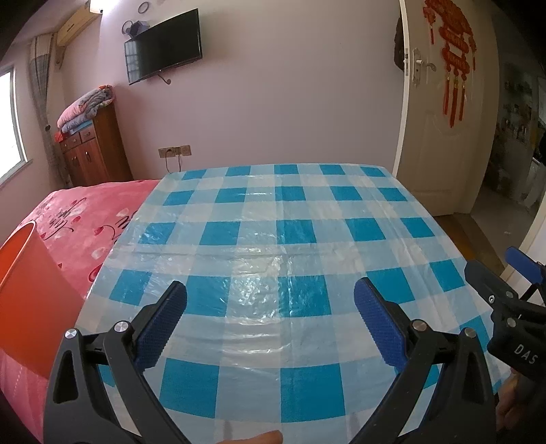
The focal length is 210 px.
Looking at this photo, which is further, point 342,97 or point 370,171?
point 342,97

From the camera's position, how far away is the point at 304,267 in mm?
258

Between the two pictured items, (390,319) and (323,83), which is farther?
(323,83)

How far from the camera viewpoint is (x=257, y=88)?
121.8 cm

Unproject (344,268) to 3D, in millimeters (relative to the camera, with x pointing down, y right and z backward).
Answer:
(58, 95, -253)

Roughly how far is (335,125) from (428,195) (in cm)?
80.3

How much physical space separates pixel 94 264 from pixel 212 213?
0.401 metres

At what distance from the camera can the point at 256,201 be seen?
38.2 cm

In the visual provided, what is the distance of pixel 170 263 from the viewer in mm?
265

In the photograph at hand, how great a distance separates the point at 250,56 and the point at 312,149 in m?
0.807

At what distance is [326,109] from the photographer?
1.243 meters

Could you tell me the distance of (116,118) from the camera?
1.421 meters

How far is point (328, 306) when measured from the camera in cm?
21.2

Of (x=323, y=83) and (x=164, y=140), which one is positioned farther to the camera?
(x=164, y=140)

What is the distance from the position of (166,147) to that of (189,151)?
0.789ft

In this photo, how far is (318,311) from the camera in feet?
0.682

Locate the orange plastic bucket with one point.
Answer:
[24, 290]

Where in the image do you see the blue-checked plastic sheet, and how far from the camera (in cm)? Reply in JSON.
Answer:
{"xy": [273, 239], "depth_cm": 30.0}

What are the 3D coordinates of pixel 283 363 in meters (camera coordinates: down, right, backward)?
(0.131, 0.012, -0.164)
